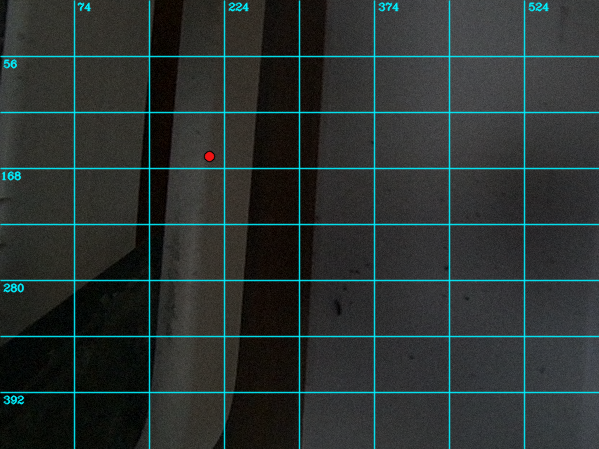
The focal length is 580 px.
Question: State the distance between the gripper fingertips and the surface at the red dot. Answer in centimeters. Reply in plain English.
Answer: The surface at the red dot is 4.1 cm away.

